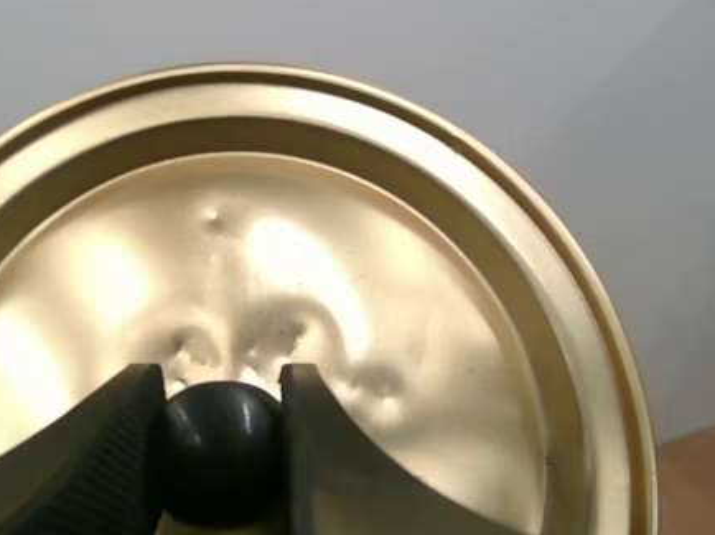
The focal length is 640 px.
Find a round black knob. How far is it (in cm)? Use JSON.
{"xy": [216, 441], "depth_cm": 11.3}
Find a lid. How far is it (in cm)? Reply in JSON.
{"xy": [219, 223], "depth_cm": 15.5}
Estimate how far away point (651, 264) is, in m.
0.60
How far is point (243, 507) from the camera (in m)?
0.11
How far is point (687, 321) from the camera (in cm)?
64.1
